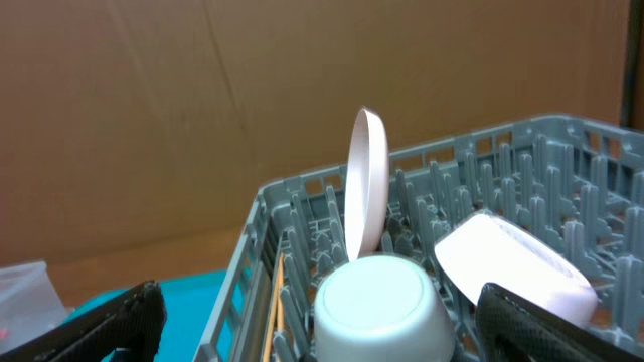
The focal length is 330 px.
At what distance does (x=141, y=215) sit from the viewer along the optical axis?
67.3cm

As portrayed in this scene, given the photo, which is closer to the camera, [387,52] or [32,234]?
[387,52]

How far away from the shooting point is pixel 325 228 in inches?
21.04

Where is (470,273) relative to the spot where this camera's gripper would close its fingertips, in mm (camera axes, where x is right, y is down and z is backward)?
(113, 35, -148)

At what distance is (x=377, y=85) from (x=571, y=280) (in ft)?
1.372

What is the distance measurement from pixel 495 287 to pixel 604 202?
42.2 cm

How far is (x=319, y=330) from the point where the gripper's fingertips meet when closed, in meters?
0.174

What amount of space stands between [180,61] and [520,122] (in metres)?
0.562

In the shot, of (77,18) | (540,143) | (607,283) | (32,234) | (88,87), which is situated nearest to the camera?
(607,283)

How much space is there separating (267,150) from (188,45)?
8.63 inches

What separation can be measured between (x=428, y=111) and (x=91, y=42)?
58.9 cm

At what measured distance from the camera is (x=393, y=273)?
27.0 centimetres

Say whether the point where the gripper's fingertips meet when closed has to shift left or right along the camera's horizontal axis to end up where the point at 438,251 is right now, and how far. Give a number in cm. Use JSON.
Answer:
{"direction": "right", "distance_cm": 10.2}

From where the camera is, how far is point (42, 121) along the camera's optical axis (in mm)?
604

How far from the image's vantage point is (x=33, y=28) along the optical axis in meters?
0.542

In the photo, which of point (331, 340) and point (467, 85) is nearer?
point (331, 340)

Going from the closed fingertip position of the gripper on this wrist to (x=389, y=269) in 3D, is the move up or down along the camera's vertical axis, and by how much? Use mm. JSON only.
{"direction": "down", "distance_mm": 41}

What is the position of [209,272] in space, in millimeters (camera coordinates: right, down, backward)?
(-179, 151, -532)

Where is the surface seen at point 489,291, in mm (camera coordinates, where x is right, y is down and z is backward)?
(47, 31, -89)

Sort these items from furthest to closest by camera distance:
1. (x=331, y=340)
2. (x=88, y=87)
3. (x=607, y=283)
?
(x=88, y=87) > (x=607, y=283) > (x=331, y=340)

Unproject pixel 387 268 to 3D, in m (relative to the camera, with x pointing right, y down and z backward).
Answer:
(0.058, 0.076, -0.277)

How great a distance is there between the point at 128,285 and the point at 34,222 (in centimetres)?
32.4

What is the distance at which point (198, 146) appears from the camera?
0.611 m

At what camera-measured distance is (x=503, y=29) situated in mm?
519

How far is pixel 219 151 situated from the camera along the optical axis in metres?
0.613

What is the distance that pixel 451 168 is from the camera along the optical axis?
1.704ft
